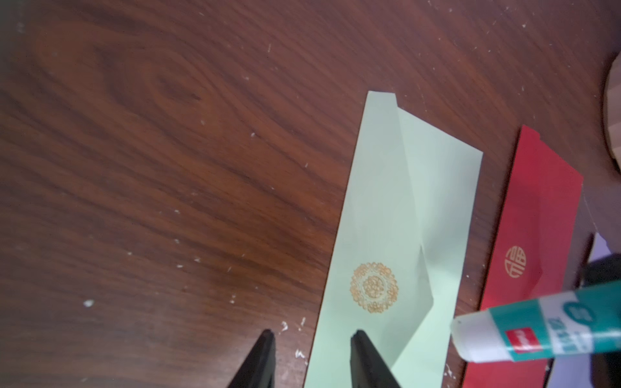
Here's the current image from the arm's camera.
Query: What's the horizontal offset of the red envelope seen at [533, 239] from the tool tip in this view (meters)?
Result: 0.203m right, roughly.
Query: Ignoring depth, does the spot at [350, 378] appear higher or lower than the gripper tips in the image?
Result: In the image, the spot at [350, 378] appears lower than the gripper tips.
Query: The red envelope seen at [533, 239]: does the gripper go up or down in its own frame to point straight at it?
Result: Move the gripper down.
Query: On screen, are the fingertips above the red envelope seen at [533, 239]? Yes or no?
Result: No.
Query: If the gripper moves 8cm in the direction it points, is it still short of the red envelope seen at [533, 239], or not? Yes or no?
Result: Yes
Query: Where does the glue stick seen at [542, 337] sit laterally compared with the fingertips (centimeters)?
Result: About 10.7cm right.
